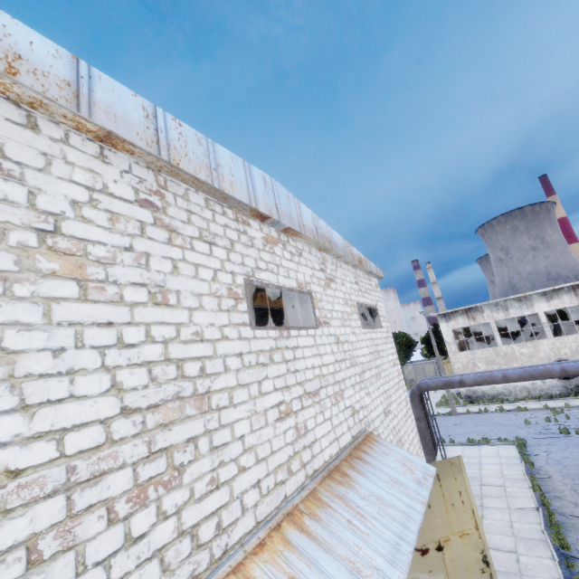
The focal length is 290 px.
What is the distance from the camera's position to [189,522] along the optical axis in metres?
3.49

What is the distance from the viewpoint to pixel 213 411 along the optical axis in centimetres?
423

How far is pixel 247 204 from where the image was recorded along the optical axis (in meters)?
6.07

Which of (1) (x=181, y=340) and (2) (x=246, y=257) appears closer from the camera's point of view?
(1) (x=181, y=340)

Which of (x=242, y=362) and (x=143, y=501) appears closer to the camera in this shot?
(x=143, y=501)

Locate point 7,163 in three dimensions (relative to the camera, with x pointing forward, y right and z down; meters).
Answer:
(2.98, -2.90, -1.30)

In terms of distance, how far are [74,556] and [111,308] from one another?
232 centimetres

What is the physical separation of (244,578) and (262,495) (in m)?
1.04

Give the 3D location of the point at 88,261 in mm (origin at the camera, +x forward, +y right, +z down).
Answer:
(3367, -2341, -321)

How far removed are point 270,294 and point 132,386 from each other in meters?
11.3

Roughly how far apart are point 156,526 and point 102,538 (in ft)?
1.90

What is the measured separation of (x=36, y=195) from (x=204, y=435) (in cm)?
350

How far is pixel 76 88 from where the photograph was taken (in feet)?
11.6

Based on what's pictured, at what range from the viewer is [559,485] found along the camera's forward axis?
530 inches

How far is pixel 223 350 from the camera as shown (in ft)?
15.5

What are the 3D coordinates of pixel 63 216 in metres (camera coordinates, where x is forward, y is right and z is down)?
(3.29, -2.56, -0.83)

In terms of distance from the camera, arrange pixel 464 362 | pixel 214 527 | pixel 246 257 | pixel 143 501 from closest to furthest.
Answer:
pixel 143 501
pixel 214 527
pixel 246 257
pixel 464 362

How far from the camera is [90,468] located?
2844 millimetres

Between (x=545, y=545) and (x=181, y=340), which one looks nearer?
(x=181, y=340)

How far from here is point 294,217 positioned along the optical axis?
25.6 feet

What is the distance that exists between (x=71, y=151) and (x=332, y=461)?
726 centimetres

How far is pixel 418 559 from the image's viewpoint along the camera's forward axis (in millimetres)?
7547

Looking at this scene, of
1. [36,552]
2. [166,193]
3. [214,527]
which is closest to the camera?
[36,552]
